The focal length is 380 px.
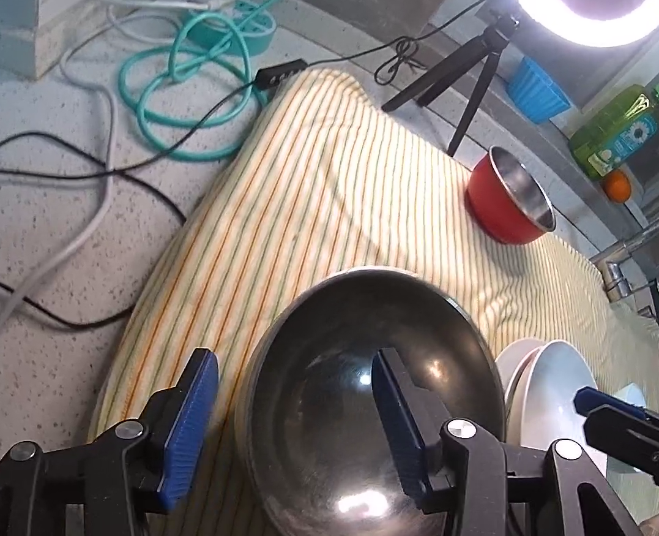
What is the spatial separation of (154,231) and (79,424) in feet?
0.462

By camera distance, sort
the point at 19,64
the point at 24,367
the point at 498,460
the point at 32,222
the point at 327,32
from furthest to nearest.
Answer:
the point at 327,32 > the point at 19,64 > the point at 32,222 > the point at 24,367 > the point at 498,460

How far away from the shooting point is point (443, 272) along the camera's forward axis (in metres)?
0.313

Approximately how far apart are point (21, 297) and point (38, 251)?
46 mm

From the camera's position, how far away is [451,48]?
50.2cm

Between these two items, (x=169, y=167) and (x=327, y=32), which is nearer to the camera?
(x=169, y=167)

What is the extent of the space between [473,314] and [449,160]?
198 mm

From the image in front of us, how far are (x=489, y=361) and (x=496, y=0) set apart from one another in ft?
1.279

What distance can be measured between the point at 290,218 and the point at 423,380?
0.466ft

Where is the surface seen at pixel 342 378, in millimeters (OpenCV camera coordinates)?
(8, 57, 190)

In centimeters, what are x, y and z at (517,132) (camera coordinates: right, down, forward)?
(31.2, -21.6, 53.2)

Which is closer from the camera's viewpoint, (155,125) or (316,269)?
(316,269)

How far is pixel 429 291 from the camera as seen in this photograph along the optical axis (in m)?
0.192

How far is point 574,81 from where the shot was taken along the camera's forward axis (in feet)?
1.779

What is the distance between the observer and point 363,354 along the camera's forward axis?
0.646ft

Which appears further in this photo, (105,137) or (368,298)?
(105,137)

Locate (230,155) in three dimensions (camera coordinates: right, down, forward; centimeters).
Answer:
(-8.3, -9.5, 30.0)

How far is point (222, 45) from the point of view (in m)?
0.342

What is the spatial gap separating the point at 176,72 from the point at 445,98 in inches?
15.15

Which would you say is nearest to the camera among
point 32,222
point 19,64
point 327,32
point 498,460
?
point 498,460

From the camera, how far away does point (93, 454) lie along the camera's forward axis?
0.203ft

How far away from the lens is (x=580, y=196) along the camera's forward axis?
0.589 meters

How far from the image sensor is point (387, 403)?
0.102m
